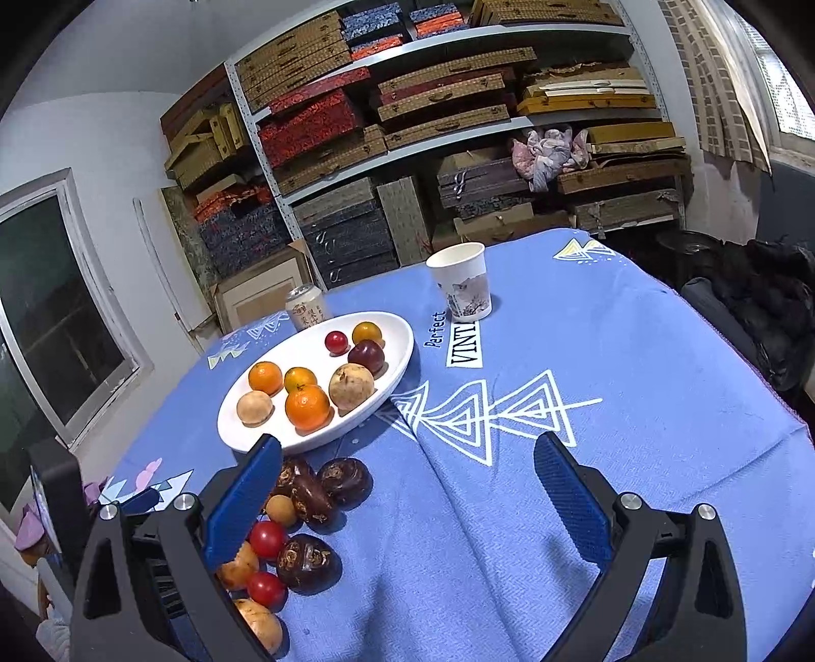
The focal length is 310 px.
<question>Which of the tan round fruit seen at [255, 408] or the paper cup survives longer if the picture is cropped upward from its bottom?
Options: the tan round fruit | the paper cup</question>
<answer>the paper cup</answer>
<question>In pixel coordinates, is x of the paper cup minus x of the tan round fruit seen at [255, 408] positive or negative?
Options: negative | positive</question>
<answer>positive</answer>
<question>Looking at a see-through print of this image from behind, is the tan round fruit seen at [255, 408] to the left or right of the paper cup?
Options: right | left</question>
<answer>right</answer>
